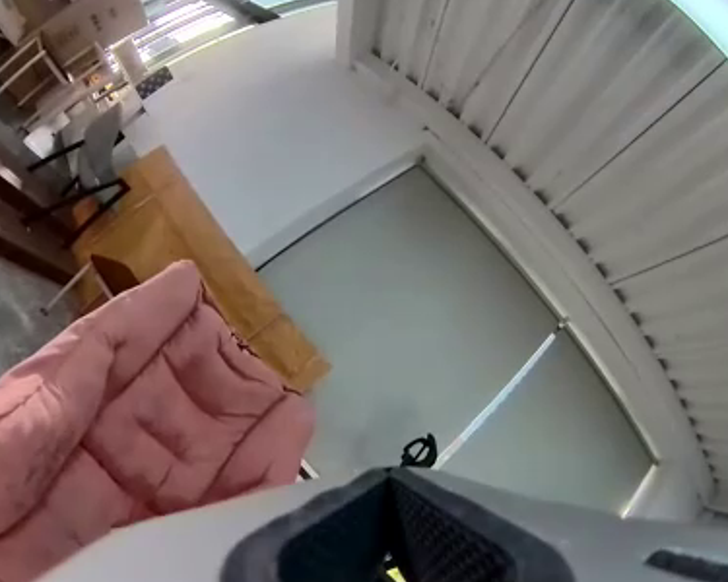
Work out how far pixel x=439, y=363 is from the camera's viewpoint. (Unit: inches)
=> About 68.2 in
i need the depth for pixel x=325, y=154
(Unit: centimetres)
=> About 192.2 cm
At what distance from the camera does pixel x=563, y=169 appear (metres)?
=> About 1.597 m
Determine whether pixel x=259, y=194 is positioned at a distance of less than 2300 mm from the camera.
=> Yes
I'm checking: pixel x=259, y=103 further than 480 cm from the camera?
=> No
